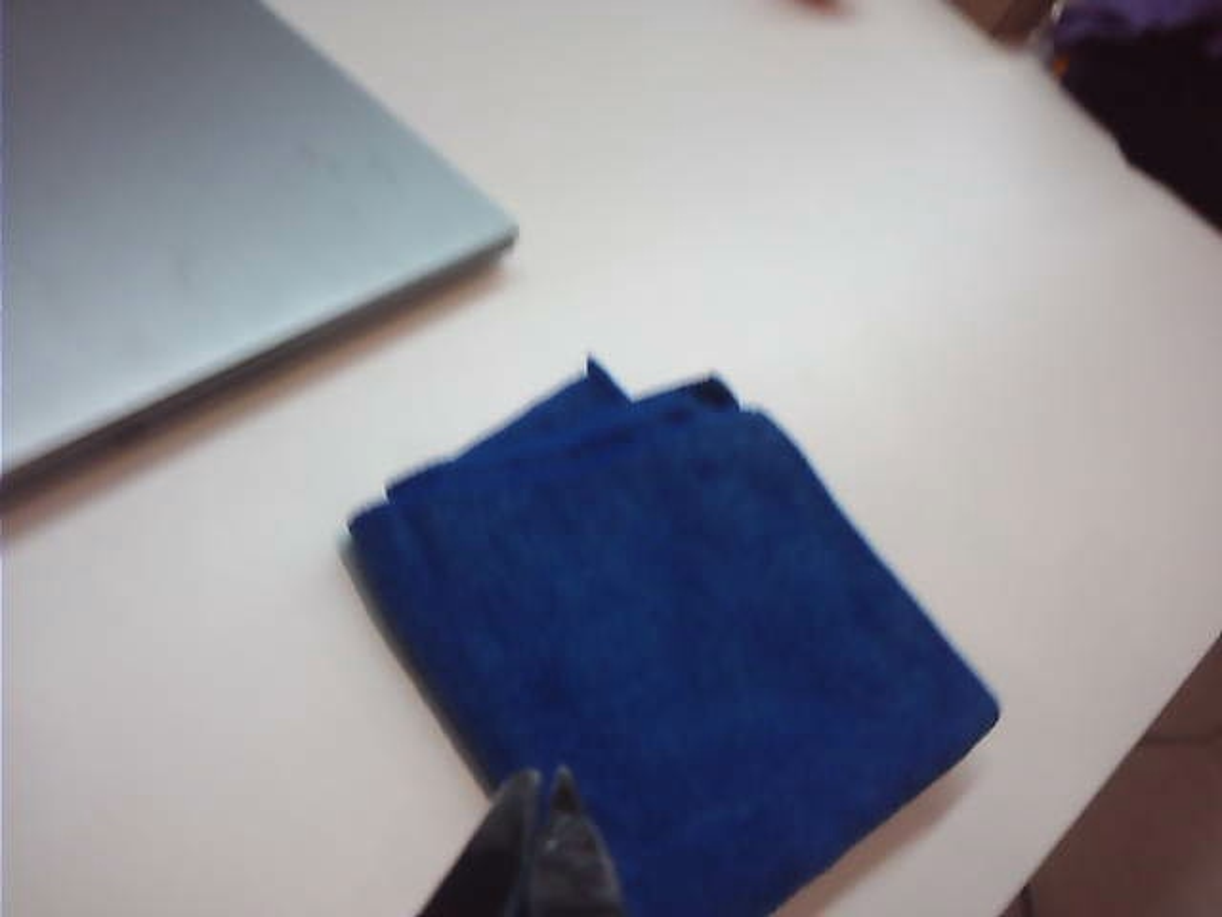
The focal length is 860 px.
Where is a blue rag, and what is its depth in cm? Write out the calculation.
Location: (631, 593)
Edges: (497, 432), (834, 859)
Size in the image = √((834 - 497)² + (859 - 432)²) = 544 px
Physical size ≈ 16.8 cm
Distance from the camera = focal length · physical size / size in the image = 860 · 16.8 / 544 = 26.6 cm
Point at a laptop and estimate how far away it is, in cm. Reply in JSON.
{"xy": [214, 201], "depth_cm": 30.5}
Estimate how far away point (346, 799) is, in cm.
21.9
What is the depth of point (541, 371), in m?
0.336
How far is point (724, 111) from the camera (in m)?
0.521
